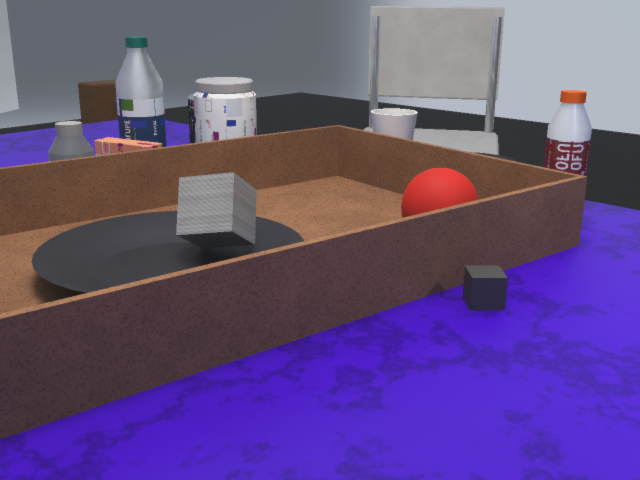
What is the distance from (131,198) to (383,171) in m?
0.332

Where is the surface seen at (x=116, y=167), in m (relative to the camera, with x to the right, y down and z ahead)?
(-0.236, -0.084, 0.861)

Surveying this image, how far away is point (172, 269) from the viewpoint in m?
0.692

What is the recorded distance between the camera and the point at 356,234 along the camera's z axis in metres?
0.579

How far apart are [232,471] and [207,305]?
0.131 metres

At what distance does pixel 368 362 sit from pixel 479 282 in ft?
0.450

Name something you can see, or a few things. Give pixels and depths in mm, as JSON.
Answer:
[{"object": "cube", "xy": [216, 210], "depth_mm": 692}]

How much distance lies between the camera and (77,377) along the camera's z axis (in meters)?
0.460

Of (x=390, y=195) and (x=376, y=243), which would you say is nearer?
(x=376, y=243)

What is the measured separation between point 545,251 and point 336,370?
0.326 meters

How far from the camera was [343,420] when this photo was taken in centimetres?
46.0

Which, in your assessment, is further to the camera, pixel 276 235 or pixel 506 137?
pixel 506 137

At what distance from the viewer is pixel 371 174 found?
1.017 meters

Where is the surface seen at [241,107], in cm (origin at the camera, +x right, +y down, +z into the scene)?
(-10.5, -17.7, 99.4)

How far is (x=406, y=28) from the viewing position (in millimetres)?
2381

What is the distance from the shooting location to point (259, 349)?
1.793 ft

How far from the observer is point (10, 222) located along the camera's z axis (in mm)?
800

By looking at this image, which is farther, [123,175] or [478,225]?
[123,175]
